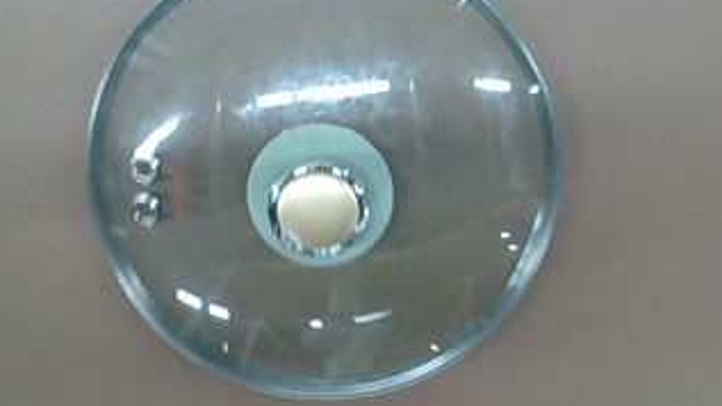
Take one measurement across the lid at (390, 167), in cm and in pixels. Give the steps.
True span ≈ 23.7 cm
Edge pixels: (92, 167), (556, 167)
Span in the image = 556 − 92 = 464 px
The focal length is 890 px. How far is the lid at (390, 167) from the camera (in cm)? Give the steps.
Depth = focal length × true span ÷ span in the image = 890 × 23.7 ÷ 464 = 45.5 cm
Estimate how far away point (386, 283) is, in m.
0.471
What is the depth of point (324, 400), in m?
0.490
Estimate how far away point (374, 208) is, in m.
0.430
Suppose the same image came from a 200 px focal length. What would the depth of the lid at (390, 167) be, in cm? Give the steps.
Depth = focal length × true span ÷ span in the image = 200 × 23.7 ÷ 464 = 10.2 cm
